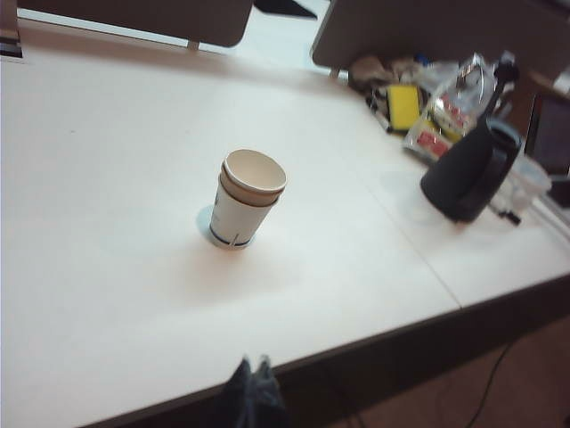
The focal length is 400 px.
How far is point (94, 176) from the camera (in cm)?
49.4
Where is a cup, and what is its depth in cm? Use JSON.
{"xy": [252, 180], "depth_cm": 44.0}
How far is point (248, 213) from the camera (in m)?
0.446
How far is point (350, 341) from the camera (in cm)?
46.7
